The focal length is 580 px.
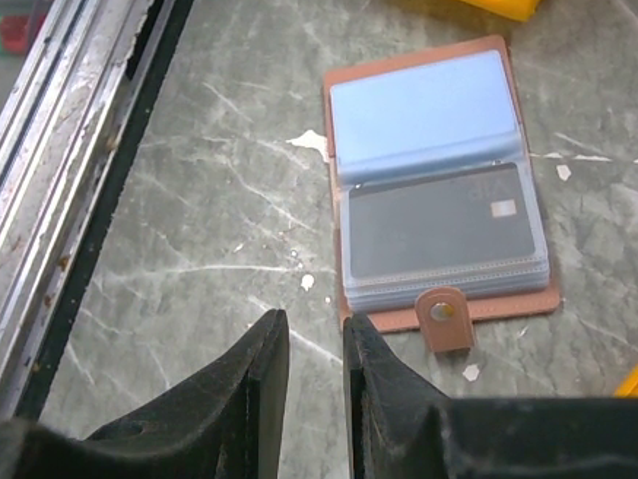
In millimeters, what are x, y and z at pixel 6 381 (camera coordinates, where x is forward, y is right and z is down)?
(334, -181, 83)

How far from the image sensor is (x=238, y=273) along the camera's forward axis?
31.5 cm

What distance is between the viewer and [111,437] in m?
0.074

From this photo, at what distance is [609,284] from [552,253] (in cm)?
2.9

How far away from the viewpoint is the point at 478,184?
0.924 ft

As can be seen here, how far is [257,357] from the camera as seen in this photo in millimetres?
116

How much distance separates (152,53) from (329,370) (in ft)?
0.855

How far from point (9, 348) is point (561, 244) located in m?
0.311

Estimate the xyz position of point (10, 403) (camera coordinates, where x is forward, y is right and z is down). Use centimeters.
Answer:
(32.8, -17.6, 9.4)

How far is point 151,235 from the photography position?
1.118ft

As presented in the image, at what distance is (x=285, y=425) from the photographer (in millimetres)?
275

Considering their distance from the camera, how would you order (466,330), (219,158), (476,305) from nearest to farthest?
(466,330) < (476,305) < (219,158)

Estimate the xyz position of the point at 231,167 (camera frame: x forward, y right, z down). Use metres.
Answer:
(0.344, -0.052, -0.043)

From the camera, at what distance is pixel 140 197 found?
35.4 centimetres

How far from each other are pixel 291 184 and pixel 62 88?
0.656 ft

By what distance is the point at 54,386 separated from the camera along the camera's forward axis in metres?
0.319

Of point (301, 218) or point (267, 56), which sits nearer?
point (301, 218)

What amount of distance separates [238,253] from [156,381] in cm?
8.1

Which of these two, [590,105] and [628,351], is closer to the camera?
[628,351]

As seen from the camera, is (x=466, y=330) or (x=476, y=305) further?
(x=476, y=305)

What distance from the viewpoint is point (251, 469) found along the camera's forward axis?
107mm

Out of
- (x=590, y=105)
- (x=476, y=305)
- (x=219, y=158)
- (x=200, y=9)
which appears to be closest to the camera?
(x=476, y=305)

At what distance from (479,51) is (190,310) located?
0.702 ft
